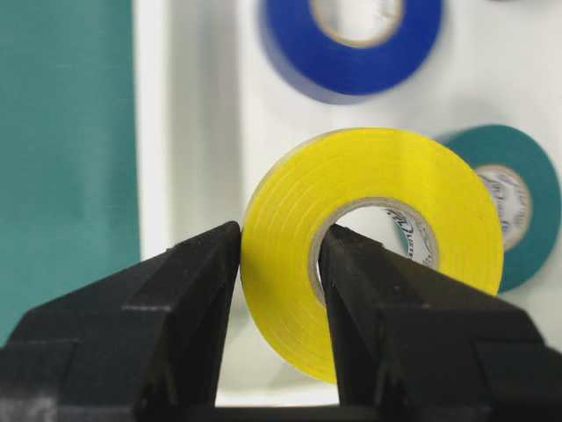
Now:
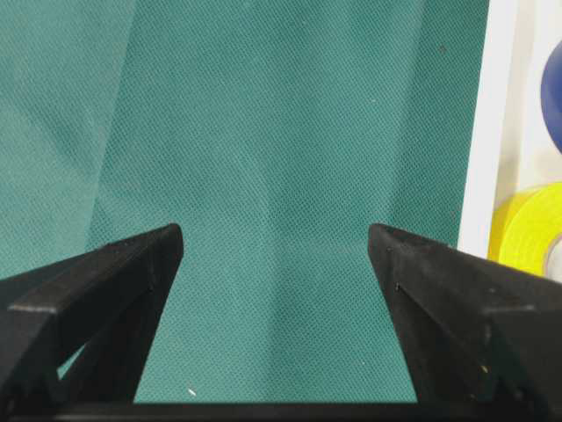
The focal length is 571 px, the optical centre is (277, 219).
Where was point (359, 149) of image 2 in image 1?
[60, 125]
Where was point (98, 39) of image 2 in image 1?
out of view
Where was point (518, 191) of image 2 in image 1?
[247, 134]
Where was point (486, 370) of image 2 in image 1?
on the gripper
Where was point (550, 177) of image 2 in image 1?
[280, 112]
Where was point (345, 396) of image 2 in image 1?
hidden
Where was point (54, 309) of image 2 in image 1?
on the gripper
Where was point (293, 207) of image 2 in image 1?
out of view
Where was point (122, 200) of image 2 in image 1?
out of view
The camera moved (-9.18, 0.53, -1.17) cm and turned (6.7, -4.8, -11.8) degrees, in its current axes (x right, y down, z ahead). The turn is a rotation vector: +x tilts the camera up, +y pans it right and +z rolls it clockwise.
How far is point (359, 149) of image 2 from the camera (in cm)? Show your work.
In image 1: (60, 125)
Lens distortion: small
Corrected for the turn = (60, 125) rotated by (-6.7, 4.8, 11.8) degrees = (132, 158)
Disparity in x = 132 - 359 = -227 px
Pixels from centre = 132 - 277 = -145 px
Depth = (focal length * move right - pixels from centre * move ahead) / disparity = (571 * (-9.18) - (-145) * (-1.17)) / (-227) = (-5241.78 - 169.65) / (-227) = -5411.43 / (-227) = 23.8 cm
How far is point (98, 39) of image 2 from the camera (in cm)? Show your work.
In image 1: out of view, so can't triangulate
Depth: about 22.3 cm
